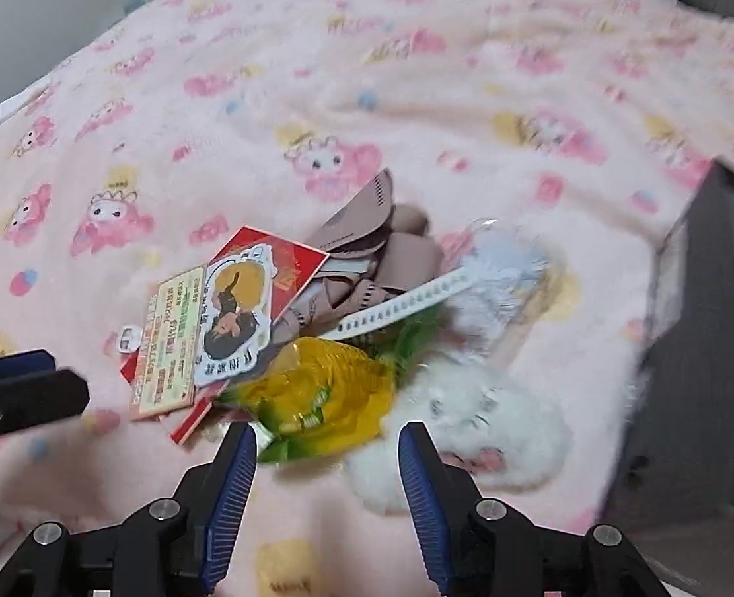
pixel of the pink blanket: (398,73)
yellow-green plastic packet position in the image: (324,397)
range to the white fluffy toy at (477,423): 6.2 inches
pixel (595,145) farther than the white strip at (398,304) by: 4.2 inches
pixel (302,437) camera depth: 6.6 inches
